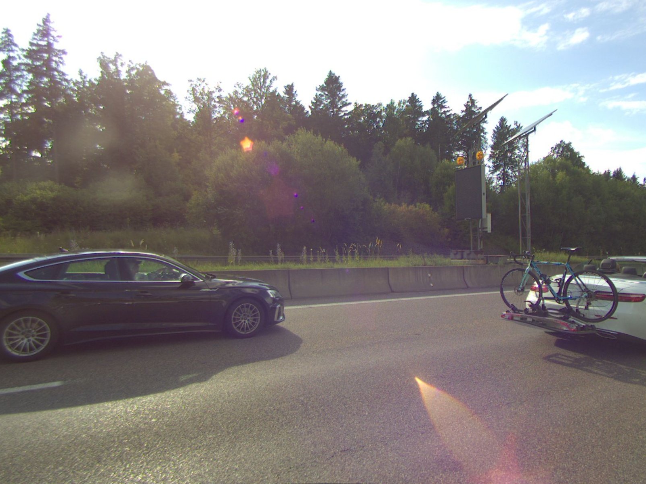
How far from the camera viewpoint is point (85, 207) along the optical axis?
120ft

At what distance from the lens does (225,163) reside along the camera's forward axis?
3494 centimetres

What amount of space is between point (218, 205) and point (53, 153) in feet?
180

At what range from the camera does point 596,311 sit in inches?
198

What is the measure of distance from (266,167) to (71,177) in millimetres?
54252

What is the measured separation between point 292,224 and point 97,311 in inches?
1227

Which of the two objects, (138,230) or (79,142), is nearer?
(138,230)

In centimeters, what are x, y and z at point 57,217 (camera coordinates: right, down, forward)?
(-2328, -205, 3535)

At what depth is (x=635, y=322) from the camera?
5.28 meters

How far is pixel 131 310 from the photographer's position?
5679mm

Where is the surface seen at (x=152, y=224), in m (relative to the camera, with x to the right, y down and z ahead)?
(-17.30, -1.74, 40.66)

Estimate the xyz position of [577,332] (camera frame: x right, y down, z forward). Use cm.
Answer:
(328, 112, 504)

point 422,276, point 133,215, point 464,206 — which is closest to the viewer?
point 422,276

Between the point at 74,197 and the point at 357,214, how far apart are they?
26.6 metres

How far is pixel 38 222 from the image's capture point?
35.2 metres

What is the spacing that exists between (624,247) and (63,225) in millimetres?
77687

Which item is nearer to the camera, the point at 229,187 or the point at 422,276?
the point at 422,276

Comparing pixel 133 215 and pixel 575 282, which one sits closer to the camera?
pixel 575 282

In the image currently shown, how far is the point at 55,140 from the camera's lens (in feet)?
246

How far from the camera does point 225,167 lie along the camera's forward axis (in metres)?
34.0

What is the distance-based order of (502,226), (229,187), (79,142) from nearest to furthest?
(229,187) < (502,226) < (79,142)

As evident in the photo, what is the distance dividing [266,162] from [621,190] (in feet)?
203

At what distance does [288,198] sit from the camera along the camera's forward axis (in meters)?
34.0
